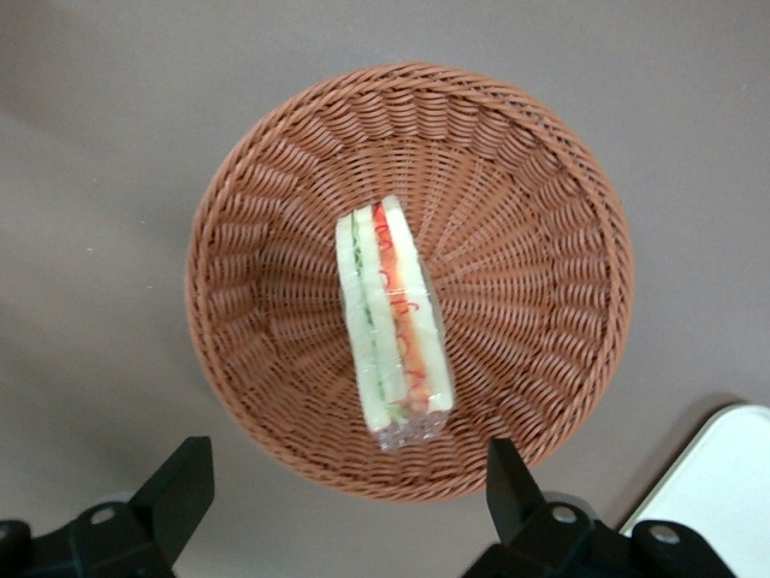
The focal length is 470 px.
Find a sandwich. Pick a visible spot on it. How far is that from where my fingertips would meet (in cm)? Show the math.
Where the fingertips would meet: pixel (353, 444), depth ≈ 16.3 cm
Sandwich: pixel (394, 323), depth ≈ 26.3 cm
Ahead = object depth − fingertip depth = 26.3 − 16.3 = 10.0 cm
Right of the fingertips ≈ 1.5 cm
Down from the fingertips ≈ -3.7 cm
Straight-line distance = √(ahead² + right² + down²) = √(10.0² + 1.5² + (-3.7)²) = 10.8 cm
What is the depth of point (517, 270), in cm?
33.9
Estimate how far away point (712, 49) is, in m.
0.32
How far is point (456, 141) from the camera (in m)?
0.32
